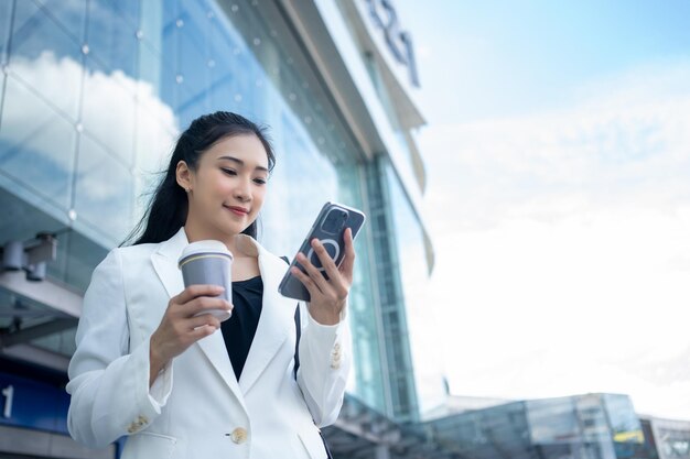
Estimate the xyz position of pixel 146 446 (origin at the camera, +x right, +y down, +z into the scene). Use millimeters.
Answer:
(-422, 461, 1474)

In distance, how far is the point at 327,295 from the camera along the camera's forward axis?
1607 mm

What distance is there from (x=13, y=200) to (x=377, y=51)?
760 inches

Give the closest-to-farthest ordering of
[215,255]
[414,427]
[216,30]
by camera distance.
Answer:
[215,255]
[216,30]
[414,427]

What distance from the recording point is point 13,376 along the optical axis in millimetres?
7484

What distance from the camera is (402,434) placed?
16625mm

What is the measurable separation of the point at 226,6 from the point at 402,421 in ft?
38.6

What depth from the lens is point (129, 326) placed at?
1635 millimetres

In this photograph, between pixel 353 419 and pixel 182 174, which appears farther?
pixel 353 419

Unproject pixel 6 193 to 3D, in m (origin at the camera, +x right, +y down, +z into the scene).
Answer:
(-2.91, -0.31, 5.95)

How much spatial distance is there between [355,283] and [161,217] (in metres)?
16.3

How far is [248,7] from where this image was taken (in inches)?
517

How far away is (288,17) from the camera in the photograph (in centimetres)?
1478

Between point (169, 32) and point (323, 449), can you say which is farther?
point (169, 32)

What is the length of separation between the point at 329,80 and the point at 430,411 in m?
9.86

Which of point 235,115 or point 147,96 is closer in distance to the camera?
point 235,115

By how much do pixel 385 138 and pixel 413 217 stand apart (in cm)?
502

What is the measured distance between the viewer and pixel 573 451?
468 inches

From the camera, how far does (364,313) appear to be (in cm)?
1812

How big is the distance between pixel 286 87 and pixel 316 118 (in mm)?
2205

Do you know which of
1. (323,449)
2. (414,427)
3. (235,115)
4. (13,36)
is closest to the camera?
(323,449)

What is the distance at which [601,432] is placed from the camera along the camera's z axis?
37.4 feet

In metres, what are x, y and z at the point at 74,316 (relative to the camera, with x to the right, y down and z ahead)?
(-2.48, 0.80, 6.35)
